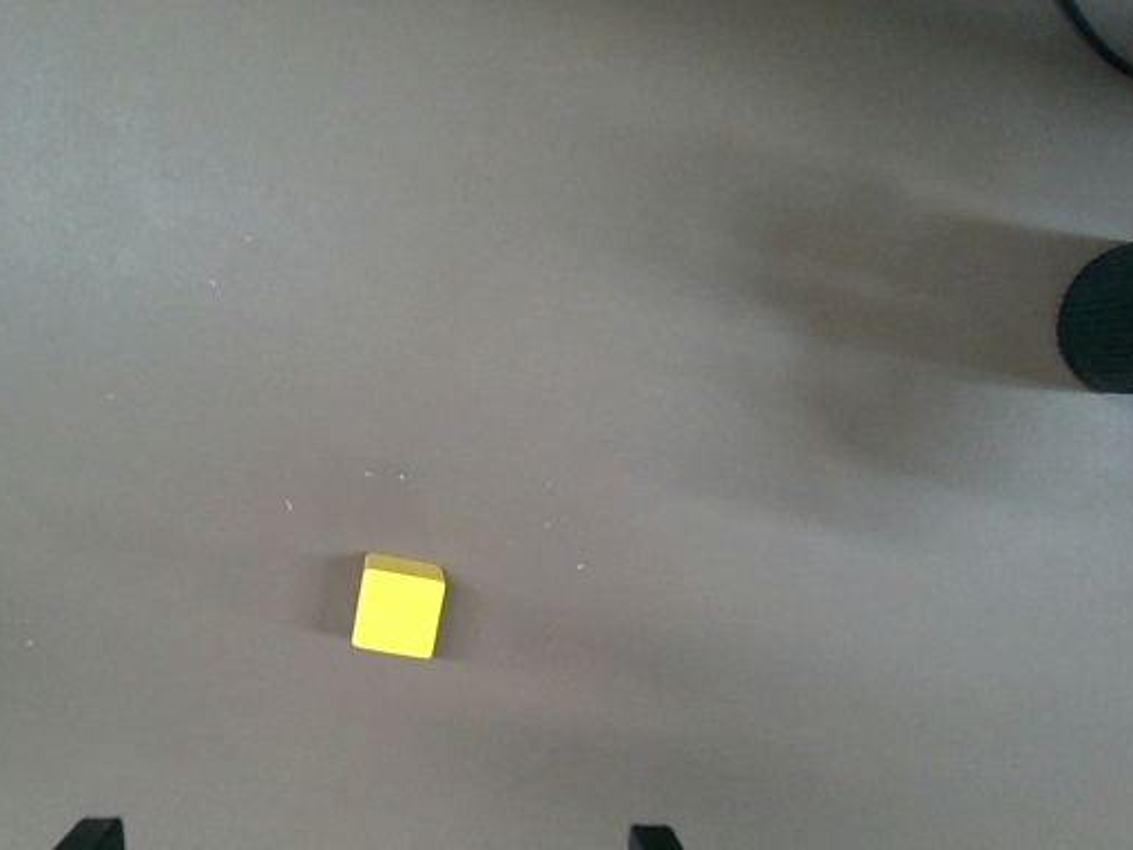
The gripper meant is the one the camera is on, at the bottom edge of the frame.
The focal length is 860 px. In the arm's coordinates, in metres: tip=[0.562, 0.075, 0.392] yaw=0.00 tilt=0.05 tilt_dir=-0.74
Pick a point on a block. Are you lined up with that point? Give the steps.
Block: pixel (403, 592)
Spot straight below the gripper: (394, 534)
Gap right in the image ≈ 0.005 m
Gap up in the image ≈ -0.028 m
Image right, in the arm's axes = (cos(yaw), sin(yaw)) = (cos(0.00), sin(0.00)) = (1.000, 0.000)
Image up, in the arm's axes = (-sin(yaw), cos(yaw)) = (0.000, 1.000)
Move = gap right × image right + gap up × image up = 0.005 × (1.000, 0.000) + (-0.028) × (0.000, 1.000) = (0.005, -0.028) m
Goal = tip + move = (0.562, 0.075) + (0.005, -0.028) = (0.567, 0.047) m
Distance to move = √(0.005² + (-0.028)²) = 0.028 m
Lined up (within 0.02 m)? 0.028 ≥ 0.02, so no
